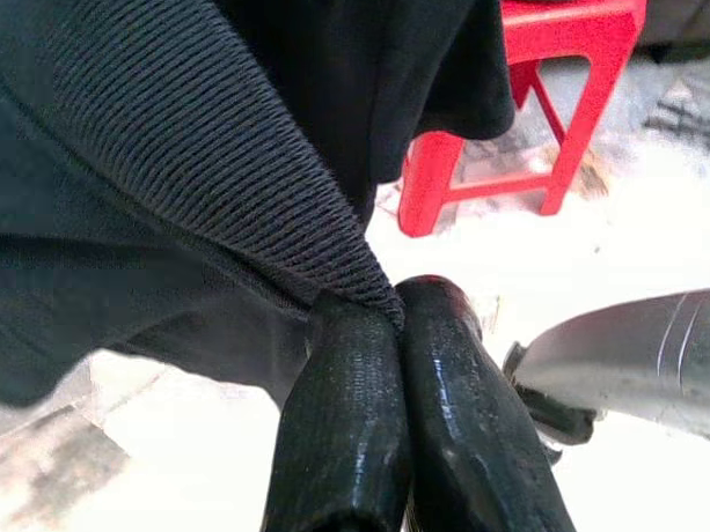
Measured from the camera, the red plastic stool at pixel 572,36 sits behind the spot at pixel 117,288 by 49.9 centimeters.
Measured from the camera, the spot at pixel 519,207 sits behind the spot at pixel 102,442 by 20.5 centimeters.
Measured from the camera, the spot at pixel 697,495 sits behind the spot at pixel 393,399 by 65.2 centimeters.
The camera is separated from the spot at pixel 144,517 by 69.3 centimeters.
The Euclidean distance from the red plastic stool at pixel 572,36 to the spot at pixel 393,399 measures 69.7 centimeters.
